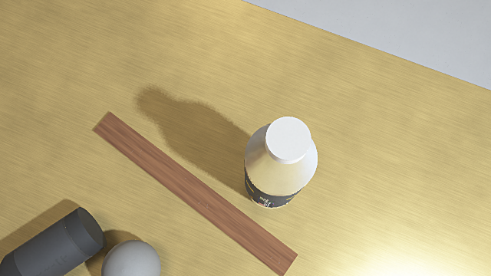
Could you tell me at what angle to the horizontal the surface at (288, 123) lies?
0 deg
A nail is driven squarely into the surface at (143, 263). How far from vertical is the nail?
39 deg
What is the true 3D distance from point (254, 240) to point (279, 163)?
170 mm
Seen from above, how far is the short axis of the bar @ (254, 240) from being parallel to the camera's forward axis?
37 deg
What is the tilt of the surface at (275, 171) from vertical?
23 deg
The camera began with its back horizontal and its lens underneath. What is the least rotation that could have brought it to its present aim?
15 deg
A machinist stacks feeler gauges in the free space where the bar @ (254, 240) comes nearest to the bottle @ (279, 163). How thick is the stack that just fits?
16 mm
